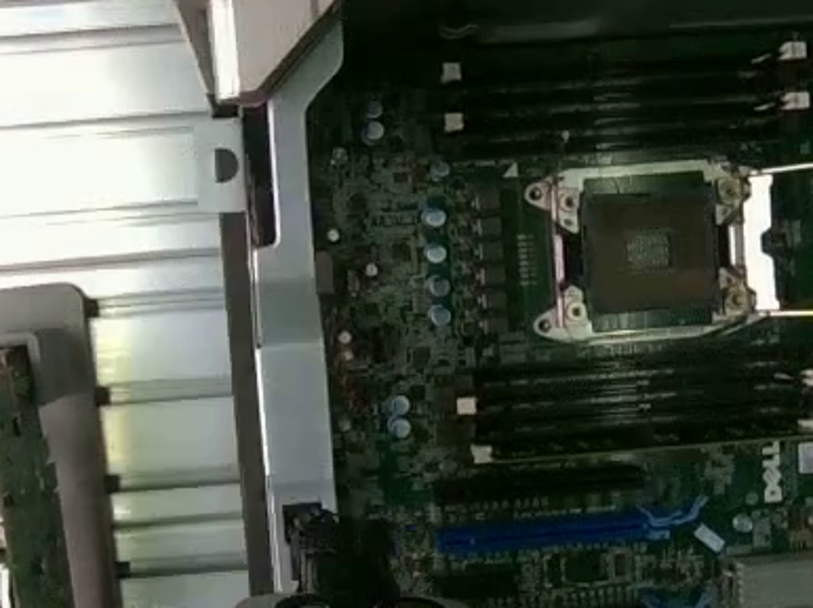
Planning a pinch grasp: is the CPU socket near (647, 236) narrower than the 200 millimeters finger gap? (yes/no)
Answer:
yes
distance camera the CPU socket near (647, 236)
Roughly is fine.
Answer:
353 millimeters
Let me know the depth of the motherboard near (643, 282). Roughly is fine.
Answer:
354 millimeters
How far is the motherboard near (643, 282) away from the CPU socket near (647, 236)? Roughly is fine.
Answer:
20 millimeters
